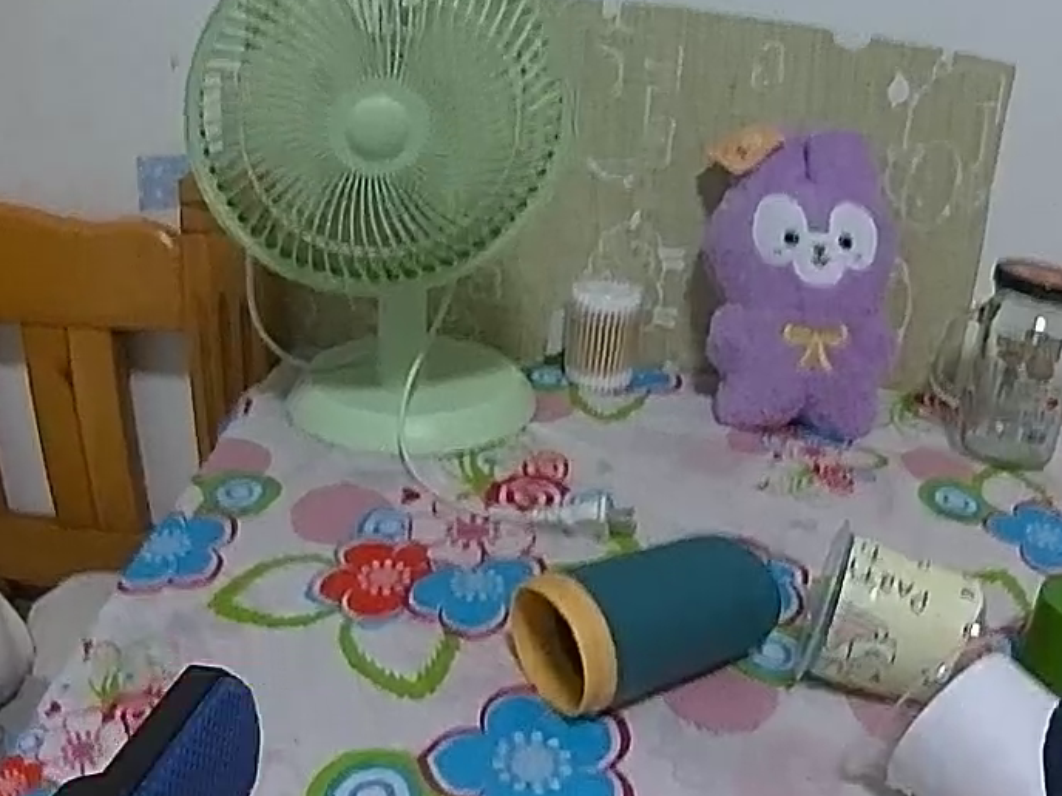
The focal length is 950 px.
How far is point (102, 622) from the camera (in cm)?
39.3
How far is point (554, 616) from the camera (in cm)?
41.4
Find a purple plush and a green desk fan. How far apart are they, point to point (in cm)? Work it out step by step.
Purple plush: pixel (803, 227), depth: about 64.9 cm
Green desk fan: pixel (374, 80), depth: about 45.4 cm
Difference in the image plane: about 25.3 cm
Depth difference = 64.9 - 45.4 = 19.5 cm
Straight-line distance = sqrt(difference in the image plane^2 + depth difference^2) = sqrt(25.3^2 + 19.5^2) = 31.9 cm
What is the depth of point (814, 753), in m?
0.379
